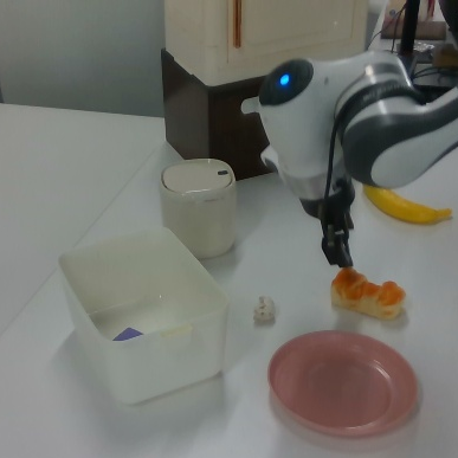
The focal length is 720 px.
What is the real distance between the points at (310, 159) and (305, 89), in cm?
10.1
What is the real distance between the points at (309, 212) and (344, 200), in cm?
5.1
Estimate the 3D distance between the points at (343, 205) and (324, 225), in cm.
4.2
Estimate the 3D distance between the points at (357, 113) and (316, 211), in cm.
19.7
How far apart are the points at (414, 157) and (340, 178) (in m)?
0.15
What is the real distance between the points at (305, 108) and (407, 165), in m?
0.13
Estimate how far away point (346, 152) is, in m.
0.83
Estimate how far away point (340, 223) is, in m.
1.02
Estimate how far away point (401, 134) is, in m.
0.78
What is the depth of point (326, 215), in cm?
99.4
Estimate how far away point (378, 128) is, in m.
0.79
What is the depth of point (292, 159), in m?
0.90
